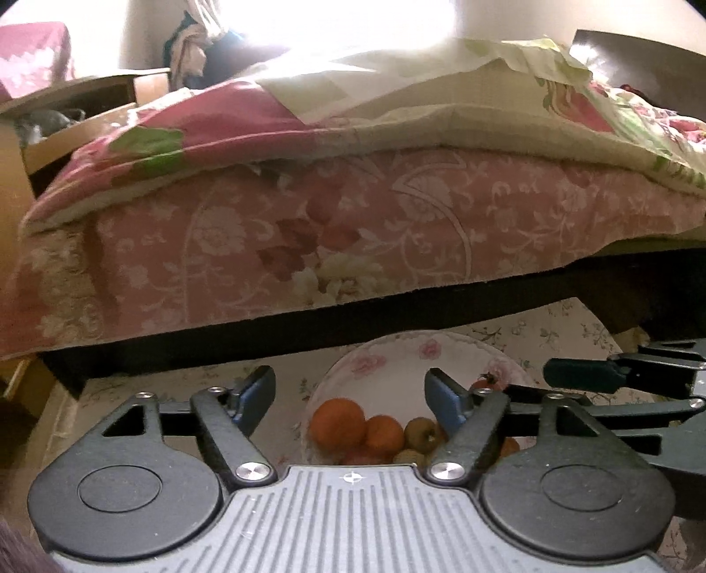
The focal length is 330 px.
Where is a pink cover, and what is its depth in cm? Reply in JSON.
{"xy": [241, 241], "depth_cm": 24.0}
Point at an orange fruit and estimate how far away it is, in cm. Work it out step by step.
Pixel: (336, 424)
Opposite edges: (309, 425), (366, 425)
Span in pixels = 366 - 309 = 57 px
Real span: about 3.7 cm
Depth = focal length * real span / span in pixels = 330 * 3.7 / 57 = 21.4 cm
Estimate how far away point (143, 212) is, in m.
0.22
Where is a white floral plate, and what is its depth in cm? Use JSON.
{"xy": [383, 373], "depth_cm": 26.6}
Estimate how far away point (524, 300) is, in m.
0.32
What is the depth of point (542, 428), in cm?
7.1
